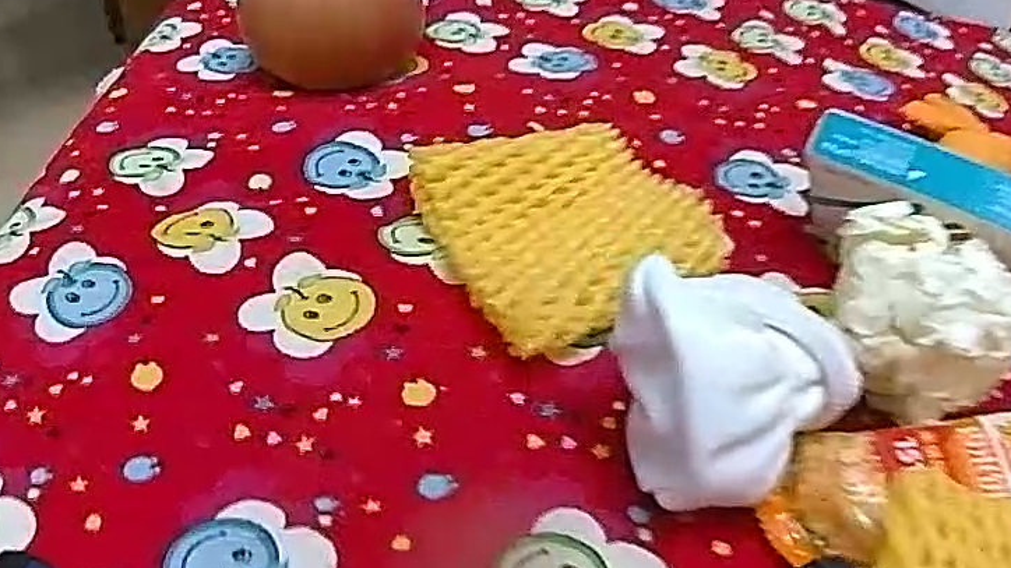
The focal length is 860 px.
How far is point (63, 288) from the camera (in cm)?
24.8
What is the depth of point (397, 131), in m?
0.315
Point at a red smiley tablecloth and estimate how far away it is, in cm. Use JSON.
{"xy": [303, 480], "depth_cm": 20.3}
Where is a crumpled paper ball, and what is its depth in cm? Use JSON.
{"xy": [932, 299], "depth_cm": 18.1}
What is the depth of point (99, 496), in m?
0.196
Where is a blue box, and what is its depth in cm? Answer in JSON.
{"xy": [946, 180], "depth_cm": 21.0}
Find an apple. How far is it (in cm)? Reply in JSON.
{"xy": [331, 13], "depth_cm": 31.8}
